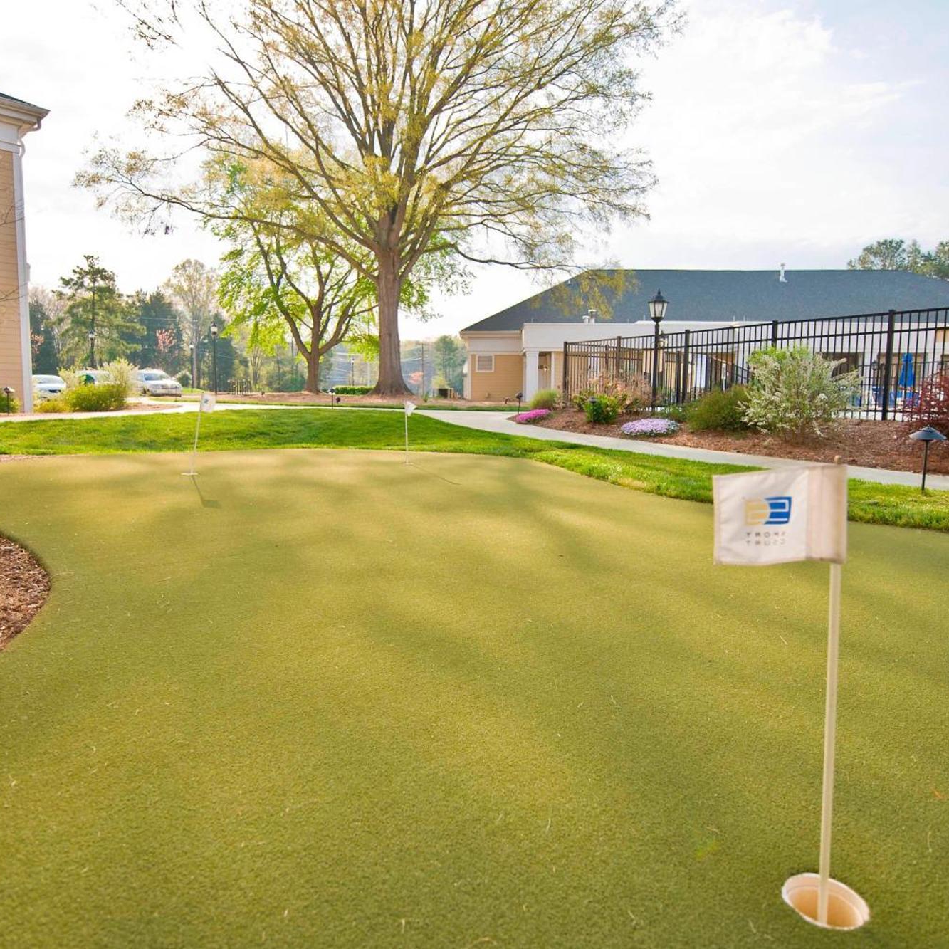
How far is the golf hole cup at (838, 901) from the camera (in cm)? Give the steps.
Edge pixels: (783, 884), (867, 921)
Physical span ≈ 21.5 cm
Apparent span = sqrt((867 - 783)^2 + (921 - 884)^2) = 92 px
Focal length ≈ 720 px
Depth = focal length * physical span / apparent span = 720 * 21.5 / 92 = 168.3 cm
